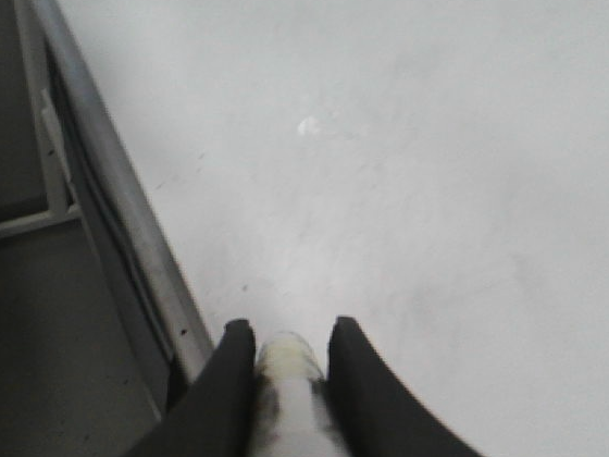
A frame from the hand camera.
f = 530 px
**What distance separates the spot at (469,410) from the camera, in cm?**
Approx. 21.3 cm.

**What's the camera's distance to the spot at (502,266), in cm?**
Approx. 21.9 cm.

**How far away from the viewer does the spot at (109,446) sit, in cm?**
Approx. 104.3 cm.

**So how far away from us is the spot at (1,160) in this picture, in cm?**
Approx. 100.6 cm.

